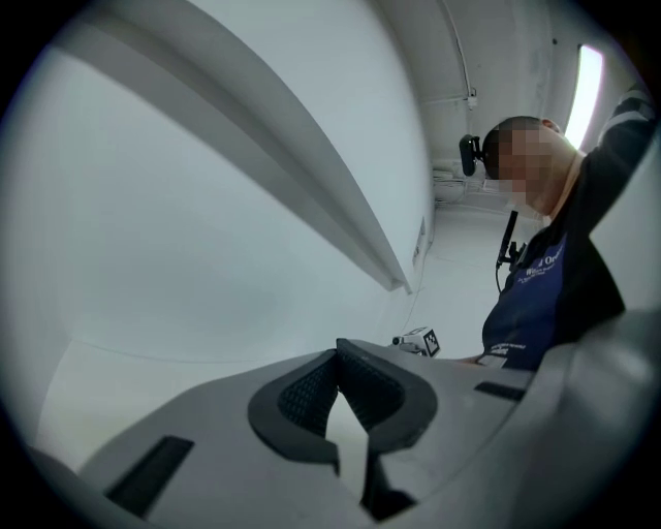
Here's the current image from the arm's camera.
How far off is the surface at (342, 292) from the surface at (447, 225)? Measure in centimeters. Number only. 230.0
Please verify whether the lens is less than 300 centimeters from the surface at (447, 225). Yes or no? yes
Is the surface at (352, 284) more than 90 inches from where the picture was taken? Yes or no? no
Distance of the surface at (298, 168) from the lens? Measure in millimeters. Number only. 442
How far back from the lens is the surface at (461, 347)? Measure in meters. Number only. 1.508
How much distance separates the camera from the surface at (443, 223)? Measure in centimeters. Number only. 215.7
